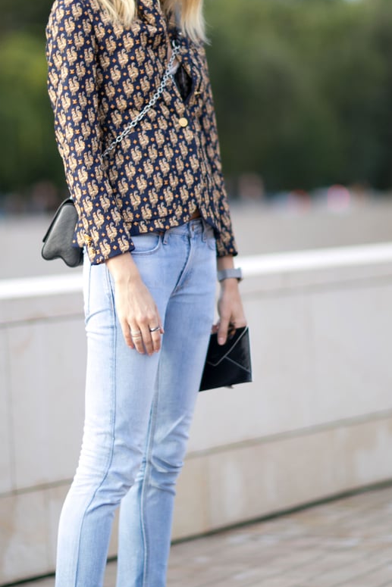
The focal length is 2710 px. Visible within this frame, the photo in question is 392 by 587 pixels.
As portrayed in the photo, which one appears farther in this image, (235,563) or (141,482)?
(235,563)

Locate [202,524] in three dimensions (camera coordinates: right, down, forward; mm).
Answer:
(25, 967, 11328)

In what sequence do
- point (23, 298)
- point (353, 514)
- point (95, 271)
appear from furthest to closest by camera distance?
point (353, 514)
point (23, 298)
point (95, 271)

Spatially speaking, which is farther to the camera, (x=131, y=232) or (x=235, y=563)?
(x=235, y=563)

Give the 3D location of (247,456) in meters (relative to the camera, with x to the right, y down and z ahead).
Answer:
(0.22, 0.71, 11.74)

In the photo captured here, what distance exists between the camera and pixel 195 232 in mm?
6766

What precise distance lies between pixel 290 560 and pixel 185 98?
3766mm

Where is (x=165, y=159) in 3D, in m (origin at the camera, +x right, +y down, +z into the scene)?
(-0.07, -0.33, 6.62)

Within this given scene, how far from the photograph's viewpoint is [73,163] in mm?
6436

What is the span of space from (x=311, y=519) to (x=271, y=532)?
0.43 meters

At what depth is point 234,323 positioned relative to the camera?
7329 mm

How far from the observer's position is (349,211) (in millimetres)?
51395

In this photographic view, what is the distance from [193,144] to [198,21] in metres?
0.42

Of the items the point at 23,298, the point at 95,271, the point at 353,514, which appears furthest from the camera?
the point at 353,514

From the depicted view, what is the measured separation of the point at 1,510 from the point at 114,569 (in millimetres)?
709

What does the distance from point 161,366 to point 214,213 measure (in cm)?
41

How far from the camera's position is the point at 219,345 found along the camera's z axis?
732 cm

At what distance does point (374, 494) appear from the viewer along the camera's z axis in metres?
12.7

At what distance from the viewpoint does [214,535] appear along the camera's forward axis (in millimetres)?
11329

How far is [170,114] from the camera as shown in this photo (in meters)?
6.72

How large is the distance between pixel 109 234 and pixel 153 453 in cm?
85

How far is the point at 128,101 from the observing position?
660 centimetres

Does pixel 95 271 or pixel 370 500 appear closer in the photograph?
pixel 95 271
